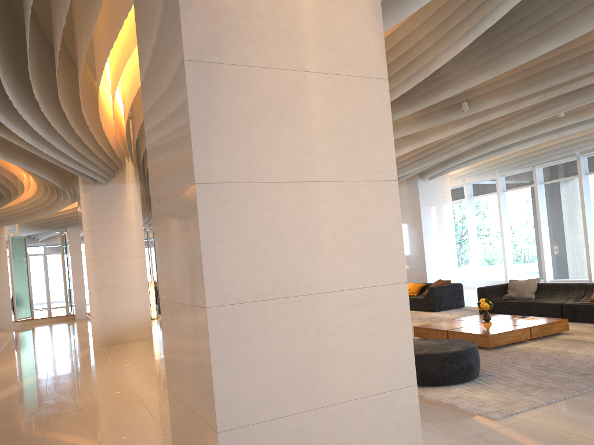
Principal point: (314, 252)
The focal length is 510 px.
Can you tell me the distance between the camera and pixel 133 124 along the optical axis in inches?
369

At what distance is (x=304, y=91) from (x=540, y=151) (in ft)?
40.2

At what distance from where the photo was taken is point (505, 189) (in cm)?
1579

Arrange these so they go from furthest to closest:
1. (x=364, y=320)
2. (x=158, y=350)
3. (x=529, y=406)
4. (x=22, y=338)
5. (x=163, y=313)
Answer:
1. (x=22, y=338)
2. (x=158, y=350)
3. (x=529, y=406)
4. (x=163, y=313)
5. (x=364, y=320)

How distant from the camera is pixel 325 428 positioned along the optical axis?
2828mm

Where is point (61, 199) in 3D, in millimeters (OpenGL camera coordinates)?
(-6777, 1421, -13745)

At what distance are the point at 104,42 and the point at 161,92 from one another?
352 centimetres

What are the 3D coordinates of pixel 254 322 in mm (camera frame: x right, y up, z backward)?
(-311, -366, -2676)

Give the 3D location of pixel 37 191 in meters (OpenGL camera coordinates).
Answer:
(-7.72, 1.69, -14.31)

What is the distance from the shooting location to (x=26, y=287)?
19844 millimetres

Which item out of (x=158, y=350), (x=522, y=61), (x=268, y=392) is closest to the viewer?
(x=268, y=392)

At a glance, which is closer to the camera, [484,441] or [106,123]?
[484,441]

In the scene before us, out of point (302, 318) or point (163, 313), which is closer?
point (302, 318)

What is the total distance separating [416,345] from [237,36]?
13.4 ft

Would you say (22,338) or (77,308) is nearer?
(22,338)

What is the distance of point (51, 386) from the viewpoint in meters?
7.27

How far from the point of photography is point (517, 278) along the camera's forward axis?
51.4 feet

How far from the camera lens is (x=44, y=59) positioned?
713 centimetres

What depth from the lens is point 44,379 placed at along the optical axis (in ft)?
25.8

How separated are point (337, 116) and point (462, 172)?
1468 centimetres

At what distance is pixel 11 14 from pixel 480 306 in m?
7.58

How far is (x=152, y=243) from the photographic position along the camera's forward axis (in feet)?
93.5

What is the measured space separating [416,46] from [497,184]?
426 inches
